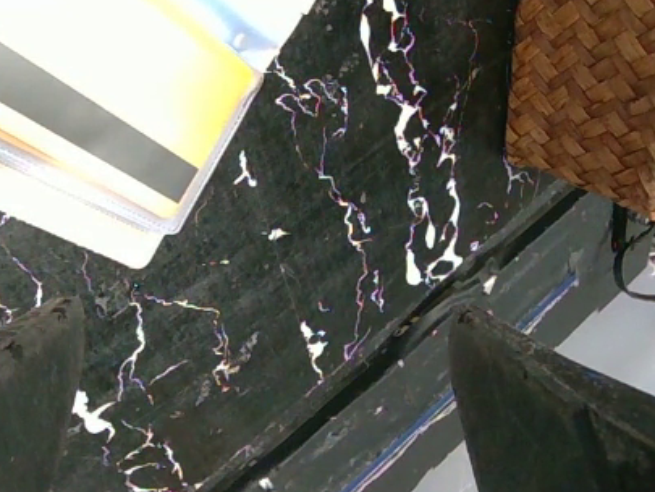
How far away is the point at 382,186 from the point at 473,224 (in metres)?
0.083

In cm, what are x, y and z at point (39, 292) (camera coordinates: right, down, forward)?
(-9.0, 1.4, 21.3)

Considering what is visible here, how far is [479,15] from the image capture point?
0.298 meters

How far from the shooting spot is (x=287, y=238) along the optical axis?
0.914ft

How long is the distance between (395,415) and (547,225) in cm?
14.4

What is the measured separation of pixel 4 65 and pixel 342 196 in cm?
15.4

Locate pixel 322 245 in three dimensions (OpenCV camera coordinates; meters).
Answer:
(-0.002, 0.000, 0.295)

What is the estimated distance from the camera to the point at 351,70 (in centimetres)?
26.3

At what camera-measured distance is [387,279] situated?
13.32 inches

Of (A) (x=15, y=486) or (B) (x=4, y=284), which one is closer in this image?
(A) (x=15, y=486)

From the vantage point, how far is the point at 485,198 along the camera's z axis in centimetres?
36.6

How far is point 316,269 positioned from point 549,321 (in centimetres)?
24.4

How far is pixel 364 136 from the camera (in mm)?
284

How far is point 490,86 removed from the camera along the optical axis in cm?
32.6

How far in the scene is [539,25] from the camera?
0.298 m

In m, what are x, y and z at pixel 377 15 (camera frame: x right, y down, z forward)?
(0.018, -0.085, 0.259)

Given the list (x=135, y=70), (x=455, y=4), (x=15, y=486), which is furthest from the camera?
(x=455, y=4)

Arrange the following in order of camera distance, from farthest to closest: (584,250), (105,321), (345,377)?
(584,250)
(345,377)
(105,321)

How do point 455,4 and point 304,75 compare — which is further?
point 455,4

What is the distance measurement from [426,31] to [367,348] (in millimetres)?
157

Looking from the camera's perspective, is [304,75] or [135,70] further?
[304,75]

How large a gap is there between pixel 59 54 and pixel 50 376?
0.088m

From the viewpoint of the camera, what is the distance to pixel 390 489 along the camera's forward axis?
43.5cm
